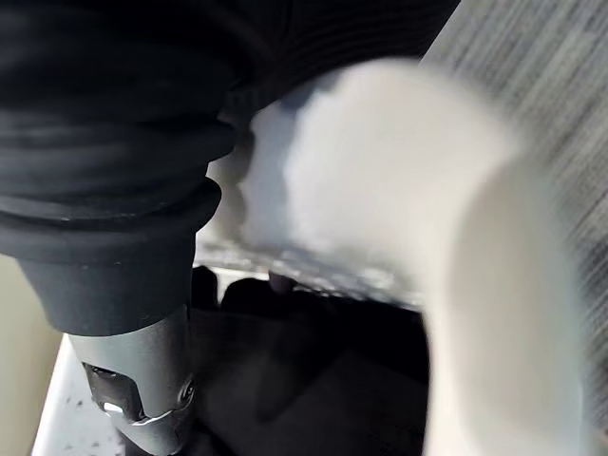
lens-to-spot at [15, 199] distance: 4 cm.
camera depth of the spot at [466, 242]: 7 cm.
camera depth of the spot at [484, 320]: 7 cm.
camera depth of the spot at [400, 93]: 6 cm.
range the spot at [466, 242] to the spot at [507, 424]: 4 cm.
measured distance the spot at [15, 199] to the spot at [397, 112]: 7 cm.
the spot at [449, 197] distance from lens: 7 cm.
